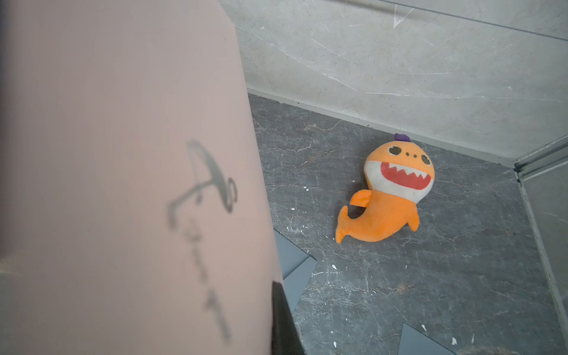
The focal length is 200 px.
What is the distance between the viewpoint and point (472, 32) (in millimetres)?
341

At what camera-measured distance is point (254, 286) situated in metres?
0.07

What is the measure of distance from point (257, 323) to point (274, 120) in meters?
0.47

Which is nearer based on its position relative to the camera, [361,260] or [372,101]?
[361,260]

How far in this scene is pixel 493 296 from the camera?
35.5 cm

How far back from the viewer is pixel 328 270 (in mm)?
355

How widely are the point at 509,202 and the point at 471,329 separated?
291 millimetres

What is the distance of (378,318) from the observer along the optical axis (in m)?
0.33

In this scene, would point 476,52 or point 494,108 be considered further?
point 494,108

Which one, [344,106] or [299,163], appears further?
[344,106]

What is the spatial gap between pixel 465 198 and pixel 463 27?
0.32m

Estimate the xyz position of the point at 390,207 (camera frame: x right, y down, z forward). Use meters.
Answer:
(0.206, 0.049, 0.352)

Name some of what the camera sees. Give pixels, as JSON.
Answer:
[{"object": "paper", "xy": [122, 184]}]

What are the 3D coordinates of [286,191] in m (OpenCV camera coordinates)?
(0.027, 0.027, 0.418)

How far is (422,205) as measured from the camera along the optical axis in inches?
16.72

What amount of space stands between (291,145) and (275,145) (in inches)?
1.55

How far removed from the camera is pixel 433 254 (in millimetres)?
381

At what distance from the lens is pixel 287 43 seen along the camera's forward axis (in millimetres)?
443
